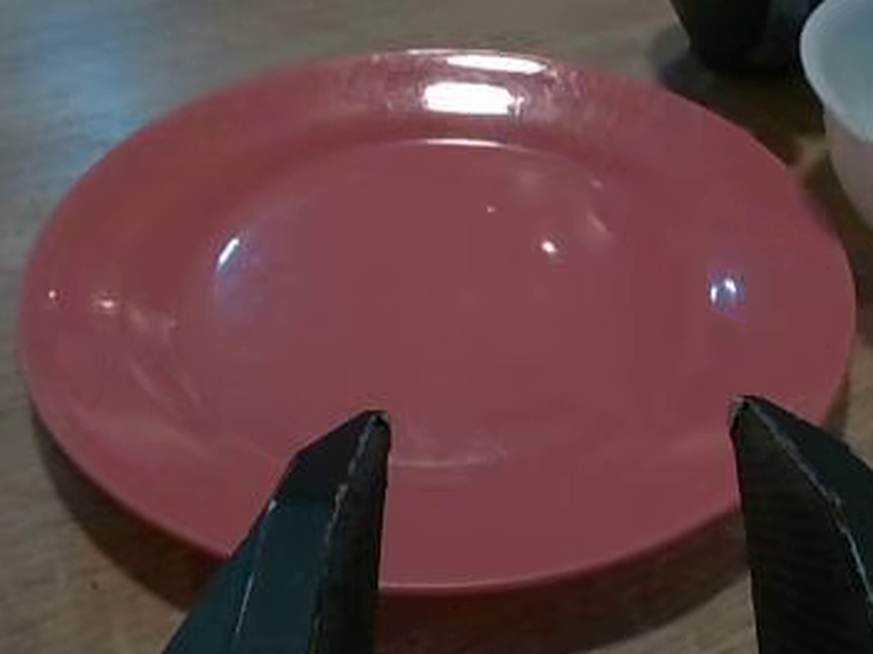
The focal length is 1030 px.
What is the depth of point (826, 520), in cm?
8.3
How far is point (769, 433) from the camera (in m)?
0.10
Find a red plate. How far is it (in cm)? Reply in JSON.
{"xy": [531, 257], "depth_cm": 28.6}
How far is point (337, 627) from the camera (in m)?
0.08
